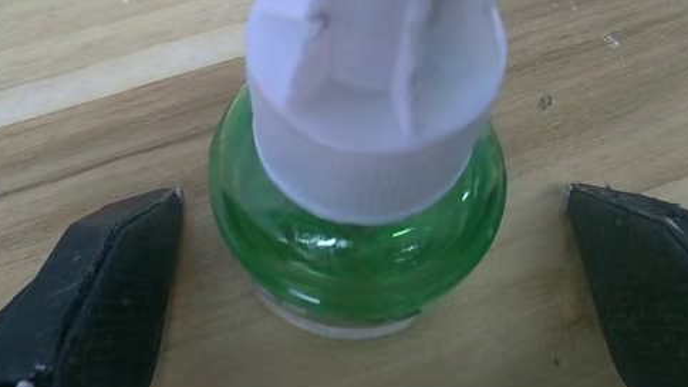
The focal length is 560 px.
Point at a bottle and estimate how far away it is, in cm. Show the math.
Location: (357, 164)
Opposite edges: (248, 77), (502, 77)
Apparent span = 502 - 248 = 254 px
Real span ≈ 2.7 cm
Depth = focal length * real span / apparent span = 560 * 2.7 / 254 = 6.0 cm
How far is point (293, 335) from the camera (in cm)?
9.5
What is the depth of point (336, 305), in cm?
8.1
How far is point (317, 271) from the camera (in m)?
0.08
